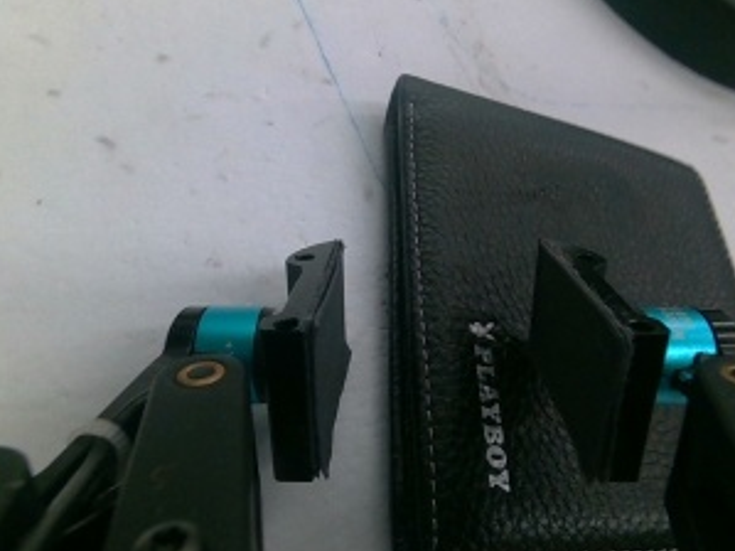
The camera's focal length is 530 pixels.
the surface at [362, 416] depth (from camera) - 107 millimetres
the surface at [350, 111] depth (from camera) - 144 millimetres
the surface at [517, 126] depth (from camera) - 154 millimetres
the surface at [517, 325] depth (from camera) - 107 millimetres
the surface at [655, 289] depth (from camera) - 132 millimetres
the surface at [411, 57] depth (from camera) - 166 millimetres
